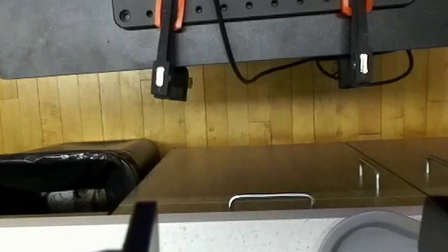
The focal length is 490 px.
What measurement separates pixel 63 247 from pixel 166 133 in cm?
93.8

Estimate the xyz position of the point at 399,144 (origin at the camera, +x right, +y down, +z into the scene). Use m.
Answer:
(0.449, 0.048, 1.290)

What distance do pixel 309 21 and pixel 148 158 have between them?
78.6 centimetres

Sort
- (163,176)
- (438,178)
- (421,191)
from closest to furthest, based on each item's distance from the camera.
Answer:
(421,191)
(438,178)
(163,176)

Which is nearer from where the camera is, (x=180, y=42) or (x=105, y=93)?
(x=180, y=42)

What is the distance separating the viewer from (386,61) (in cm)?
140.0

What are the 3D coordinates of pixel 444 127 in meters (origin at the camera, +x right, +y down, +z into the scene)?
(0.613, 0.006, 1.411)

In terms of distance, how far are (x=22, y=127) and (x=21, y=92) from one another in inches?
4.07

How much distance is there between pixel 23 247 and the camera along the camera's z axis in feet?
1.630

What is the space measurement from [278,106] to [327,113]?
13.8 centimetres

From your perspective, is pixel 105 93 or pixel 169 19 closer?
pixel 169 19

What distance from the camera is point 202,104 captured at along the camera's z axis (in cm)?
142.1

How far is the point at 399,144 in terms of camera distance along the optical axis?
1290 millimetres

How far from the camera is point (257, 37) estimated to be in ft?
1.699

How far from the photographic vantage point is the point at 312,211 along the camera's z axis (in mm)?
514

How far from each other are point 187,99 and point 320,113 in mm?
380

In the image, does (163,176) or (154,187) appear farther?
(163,176)

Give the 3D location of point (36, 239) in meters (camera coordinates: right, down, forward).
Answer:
(-0.196, 0.118, 0.496)

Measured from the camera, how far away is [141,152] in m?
1.198

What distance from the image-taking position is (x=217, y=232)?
493 mm

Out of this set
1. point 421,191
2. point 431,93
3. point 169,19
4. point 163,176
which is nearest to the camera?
point 169,19

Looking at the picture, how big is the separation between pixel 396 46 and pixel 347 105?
0.899m

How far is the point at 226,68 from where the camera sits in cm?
141.3
